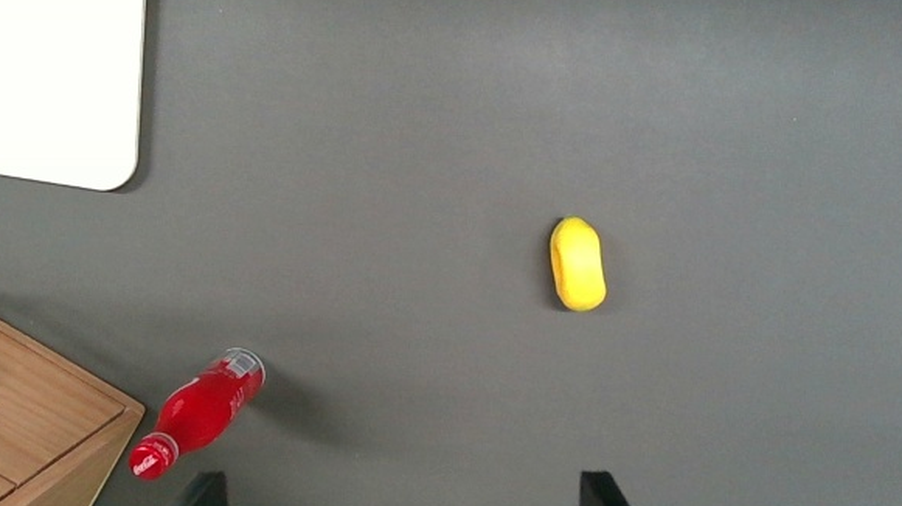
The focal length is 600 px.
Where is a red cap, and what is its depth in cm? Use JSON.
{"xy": [156, 452], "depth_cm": 42.4}
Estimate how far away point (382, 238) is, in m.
0.569
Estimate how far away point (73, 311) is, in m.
0.594
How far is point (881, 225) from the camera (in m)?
0.554
